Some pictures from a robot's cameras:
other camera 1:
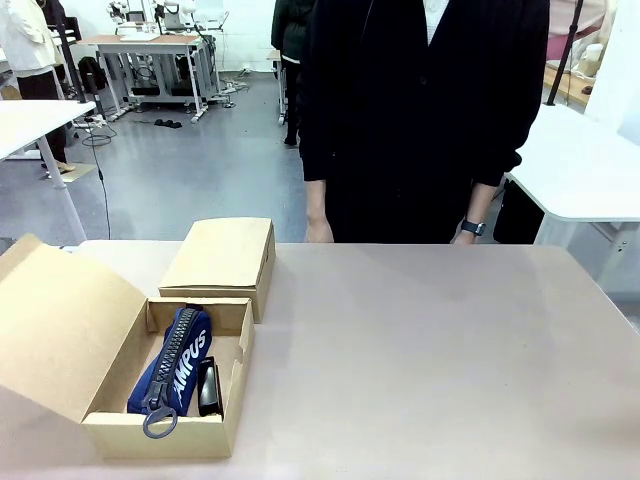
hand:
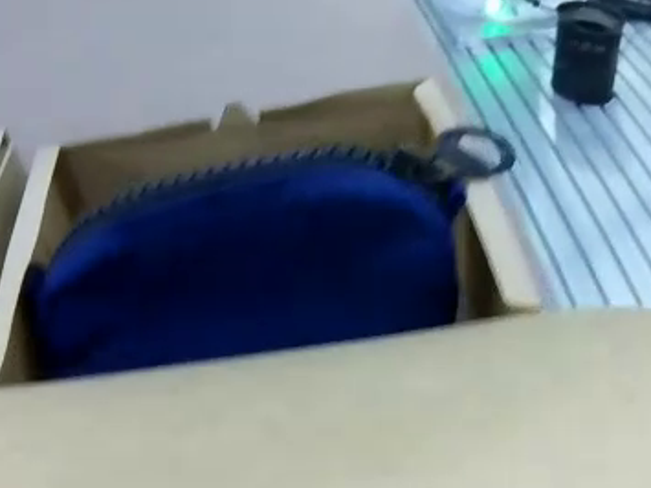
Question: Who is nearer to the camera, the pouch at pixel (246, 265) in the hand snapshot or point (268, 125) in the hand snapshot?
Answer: the pouch at pixel (246, 265) in the hand snapshot

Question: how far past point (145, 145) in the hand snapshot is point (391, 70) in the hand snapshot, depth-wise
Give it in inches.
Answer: approximately 6.5 inches

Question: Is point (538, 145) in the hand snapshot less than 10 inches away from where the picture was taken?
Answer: no

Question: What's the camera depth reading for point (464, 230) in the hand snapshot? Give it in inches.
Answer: approximately 12.2 inches

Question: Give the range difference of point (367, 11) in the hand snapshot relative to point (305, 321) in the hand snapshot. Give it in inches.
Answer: approximately 12.9 inches

